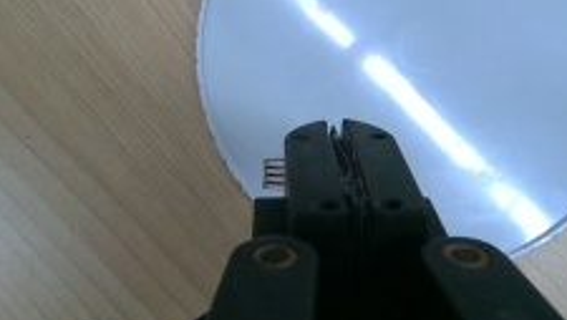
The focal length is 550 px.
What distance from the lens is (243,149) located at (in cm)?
20.6

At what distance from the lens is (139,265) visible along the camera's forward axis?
0.224 m

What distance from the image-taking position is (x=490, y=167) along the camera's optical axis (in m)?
0.204

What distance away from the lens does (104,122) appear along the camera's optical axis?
22.3 centimetres

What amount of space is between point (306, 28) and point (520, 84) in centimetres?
8.3

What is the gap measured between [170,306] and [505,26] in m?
0.170

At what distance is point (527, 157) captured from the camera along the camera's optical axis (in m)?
0.204

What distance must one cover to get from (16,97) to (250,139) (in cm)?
10.2

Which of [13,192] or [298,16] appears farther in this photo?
[13,192]

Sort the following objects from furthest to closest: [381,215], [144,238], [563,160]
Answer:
1. [144,238]
2. [563,160]
3. [381,215]

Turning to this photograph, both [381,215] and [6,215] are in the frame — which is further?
[6,215]

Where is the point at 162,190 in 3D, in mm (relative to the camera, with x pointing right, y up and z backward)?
(-49, -12, -223)

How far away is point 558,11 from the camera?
202 mm

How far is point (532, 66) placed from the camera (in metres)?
0.203

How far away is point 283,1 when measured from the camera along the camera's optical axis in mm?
205

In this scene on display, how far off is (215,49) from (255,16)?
0.064ft

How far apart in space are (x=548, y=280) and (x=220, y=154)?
13.8cm

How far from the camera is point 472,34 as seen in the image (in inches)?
8.03

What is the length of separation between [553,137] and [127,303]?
17.8 centimetres

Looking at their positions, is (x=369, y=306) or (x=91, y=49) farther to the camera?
(x=91, y=49)

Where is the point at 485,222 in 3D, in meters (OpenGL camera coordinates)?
(0.075, -0.023, -0.204)

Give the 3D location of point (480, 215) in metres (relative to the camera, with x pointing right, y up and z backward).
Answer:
(0.073, -0.021, -0.205)

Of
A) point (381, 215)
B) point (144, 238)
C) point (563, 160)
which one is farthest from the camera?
point (144, 238)
